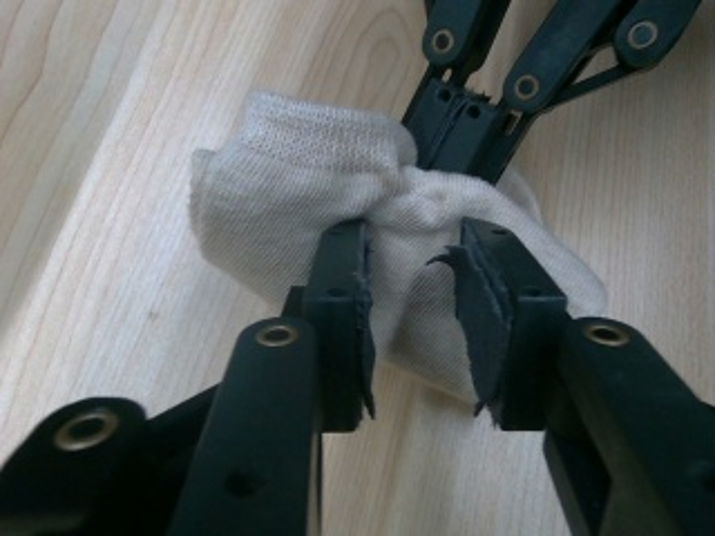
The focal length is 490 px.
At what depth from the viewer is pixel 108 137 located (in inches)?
6.27

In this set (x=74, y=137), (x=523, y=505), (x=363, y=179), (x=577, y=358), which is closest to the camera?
(x=577, y=358)

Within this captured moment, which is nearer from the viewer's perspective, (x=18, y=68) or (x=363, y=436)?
(x=363, y=436)

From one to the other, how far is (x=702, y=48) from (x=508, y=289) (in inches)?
6.37

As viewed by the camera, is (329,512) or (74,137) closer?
(329,512)

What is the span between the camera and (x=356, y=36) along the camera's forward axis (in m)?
0.171

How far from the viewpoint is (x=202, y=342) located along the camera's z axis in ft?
0.452

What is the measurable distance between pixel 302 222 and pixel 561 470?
63 mm

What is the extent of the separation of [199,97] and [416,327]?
113 millimetres

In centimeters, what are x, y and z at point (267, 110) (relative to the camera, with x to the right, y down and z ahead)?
(-1.5, -2.6, 8.1)

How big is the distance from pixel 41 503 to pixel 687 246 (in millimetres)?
167

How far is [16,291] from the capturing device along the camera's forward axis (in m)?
0.143

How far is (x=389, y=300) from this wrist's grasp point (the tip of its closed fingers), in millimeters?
13

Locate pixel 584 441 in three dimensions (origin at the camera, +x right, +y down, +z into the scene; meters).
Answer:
(0.033, 0.025, 0.069)

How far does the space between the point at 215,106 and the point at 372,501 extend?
13.0 centimetres

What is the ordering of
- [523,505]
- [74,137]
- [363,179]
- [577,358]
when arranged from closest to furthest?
[577,358], [363,179], [523,505], [74,137]

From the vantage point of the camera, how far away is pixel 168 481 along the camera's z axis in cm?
6.4

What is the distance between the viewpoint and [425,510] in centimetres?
12.3

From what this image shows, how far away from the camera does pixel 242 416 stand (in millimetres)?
59

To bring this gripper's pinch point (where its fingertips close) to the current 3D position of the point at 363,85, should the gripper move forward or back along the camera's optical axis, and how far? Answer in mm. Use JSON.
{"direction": "forward", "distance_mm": 54}

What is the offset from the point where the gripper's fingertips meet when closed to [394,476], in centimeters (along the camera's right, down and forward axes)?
(-0.5, 5.3, 1.5)

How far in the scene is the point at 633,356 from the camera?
65mm

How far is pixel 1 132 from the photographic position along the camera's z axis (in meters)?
0.160

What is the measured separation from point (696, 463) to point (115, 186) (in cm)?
15.9

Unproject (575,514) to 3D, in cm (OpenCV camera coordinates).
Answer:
(3.1, 3.5, 6.6)

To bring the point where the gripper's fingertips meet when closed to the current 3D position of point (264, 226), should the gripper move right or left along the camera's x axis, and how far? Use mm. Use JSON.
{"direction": "left", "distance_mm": 34}
